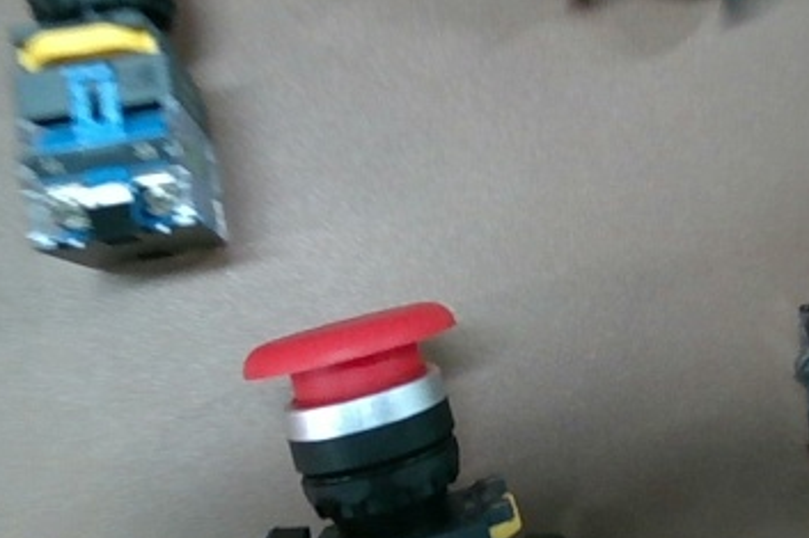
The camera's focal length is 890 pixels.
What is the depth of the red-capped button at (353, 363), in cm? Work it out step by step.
Real size ~ 1.3 cm
Edge pixels: (342, 320), (361, 393)
Size in pixels = sqrt((361 - 342)**2 + (393 - 320)**2) = 75 px
Distance = focal length * real size / size in pixels = 890 * 1.3 / 75 = 15.4 cm
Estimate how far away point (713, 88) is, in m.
0.212
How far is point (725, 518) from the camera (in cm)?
19.8
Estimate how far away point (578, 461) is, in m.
0.197
